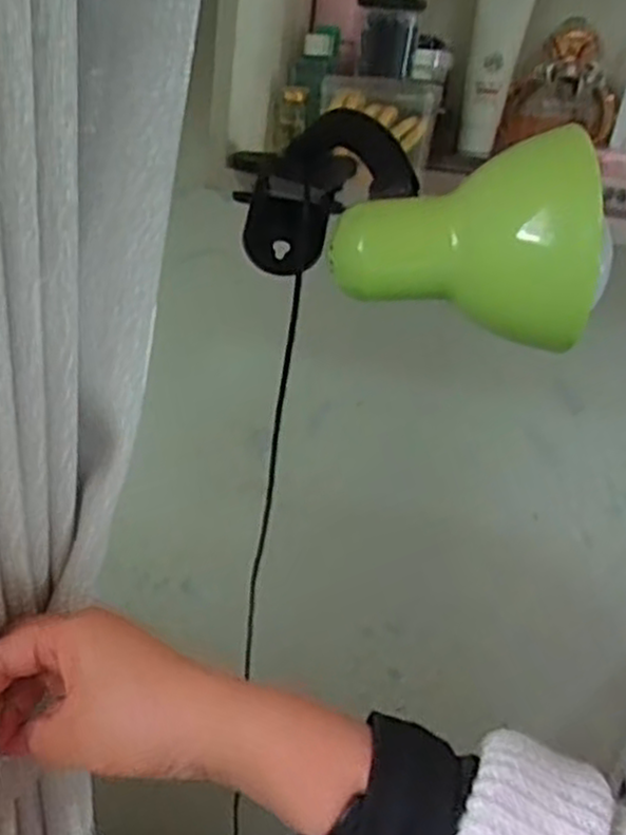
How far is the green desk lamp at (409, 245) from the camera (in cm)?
49.6
